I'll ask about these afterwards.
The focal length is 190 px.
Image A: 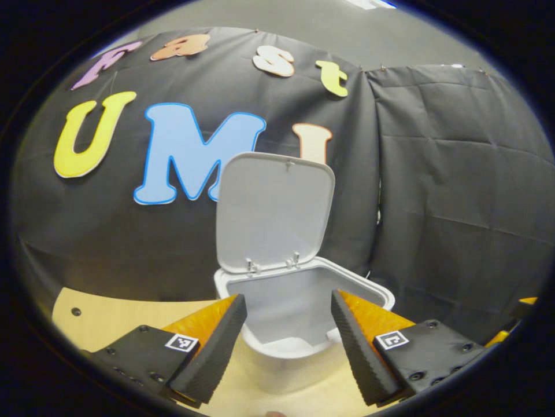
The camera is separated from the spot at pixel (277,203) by 32.7cm.
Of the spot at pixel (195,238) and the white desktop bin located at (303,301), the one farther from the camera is the spot at pixel (195,238).
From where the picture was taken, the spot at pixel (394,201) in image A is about 83.8cm away.
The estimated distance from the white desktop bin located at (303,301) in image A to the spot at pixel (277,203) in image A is 28.3cm.
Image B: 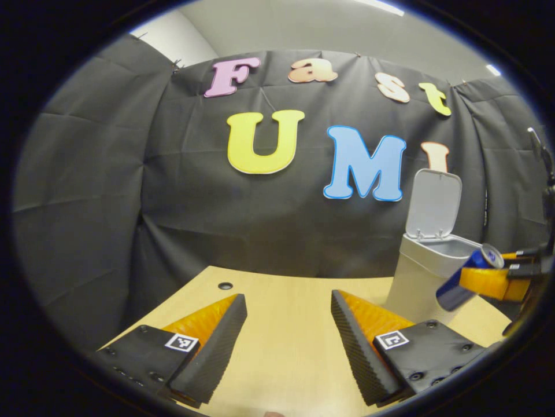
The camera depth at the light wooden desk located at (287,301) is 58.3cm.
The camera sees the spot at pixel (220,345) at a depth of 7.4cm.
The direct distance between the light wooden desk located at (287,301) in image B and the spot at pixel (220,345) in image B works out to 58.8cm.
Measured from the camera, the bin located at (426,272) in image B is 29.4cm away.
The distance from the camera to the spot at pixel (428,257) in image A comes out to 64.1cm.
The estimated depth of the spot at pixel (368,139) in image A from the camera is 88.5cm.
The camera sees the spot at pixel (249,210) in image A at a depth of 30.3cm.
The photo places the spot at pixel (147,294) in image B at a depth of 86.1cm.
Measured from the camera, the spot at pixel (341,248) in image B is 77.1cm away.
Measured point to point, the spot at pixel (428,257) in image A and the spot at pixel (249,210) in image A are 87.9cm apart.
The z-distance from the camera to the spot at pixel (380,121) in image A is 92.0cm.
